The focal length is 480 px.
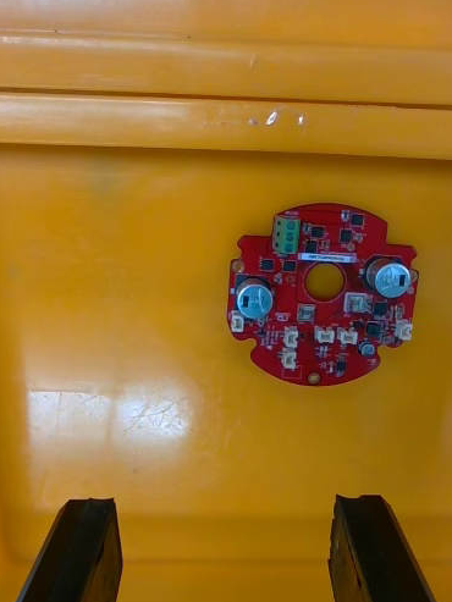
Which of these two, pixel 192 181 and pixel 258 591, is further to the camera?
pixel 258 591

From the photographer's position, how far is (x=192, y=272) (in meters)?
0.236

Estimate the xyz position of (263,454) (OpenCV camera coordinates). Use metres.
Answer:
(0.022, 0.090, 0.283)

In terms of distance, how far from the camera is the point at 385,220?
0.226 meters

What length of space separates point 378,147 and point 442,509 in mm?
253

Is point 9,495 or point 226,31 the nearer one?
point 226,31

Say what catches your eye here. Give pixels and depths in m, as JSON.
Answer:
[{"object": "spare board", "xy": [321, 292], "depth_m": 0.234}, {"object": "yellow bin", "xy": [242, 66], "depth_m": 0.141}]

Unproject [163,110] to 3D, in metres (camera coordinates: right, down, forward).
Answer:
(-0.019, -0.059, 0.146)

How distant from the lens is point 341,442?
280mm

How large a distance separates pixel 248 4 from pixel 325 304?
0.135m

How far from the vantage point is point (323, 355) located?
239mm

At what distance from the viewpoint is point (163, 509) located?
0.986 feet

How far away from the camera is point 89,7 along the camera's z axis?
0.622 feet

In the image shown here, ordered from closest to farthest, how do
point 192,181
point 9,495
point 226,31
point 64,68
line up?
1. point 64,68
2. point 226,31
3. point 192,181
4. point 9,495

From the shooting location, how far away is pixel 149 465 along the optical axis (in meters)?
0.286

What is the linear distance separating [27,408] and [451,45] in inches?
10.81

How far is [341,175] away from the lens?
0.217m

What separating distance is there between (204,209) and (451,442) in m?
0.199
